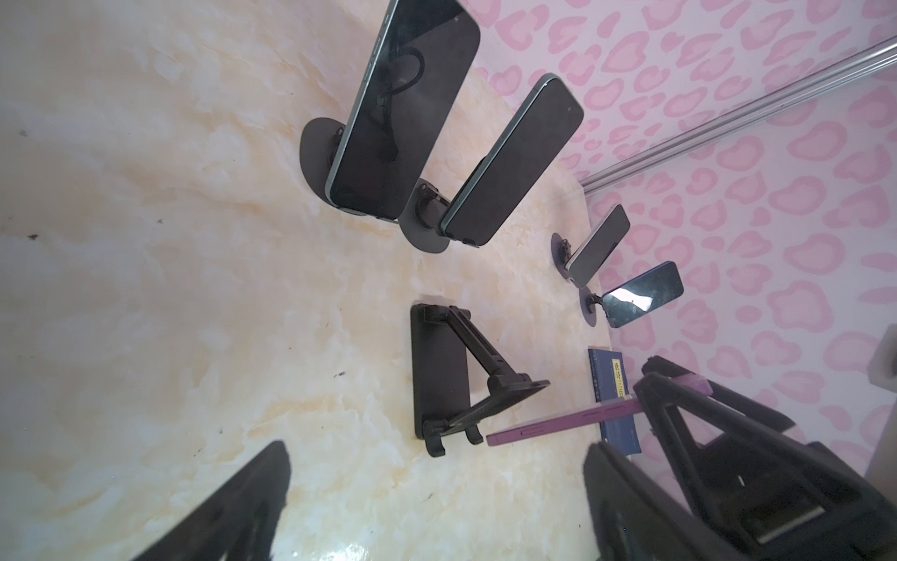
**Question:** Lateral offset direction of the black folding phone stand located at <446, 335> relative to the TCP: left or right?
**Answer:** right

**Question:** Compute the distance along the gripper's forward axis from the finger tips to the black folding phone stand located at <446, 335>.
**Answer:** 20.1 centimeters

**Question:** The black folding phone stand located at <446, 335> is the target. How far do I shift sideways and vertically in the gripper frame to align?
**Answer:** right: 1.4 centimeters, then down: 10.2 centimeters

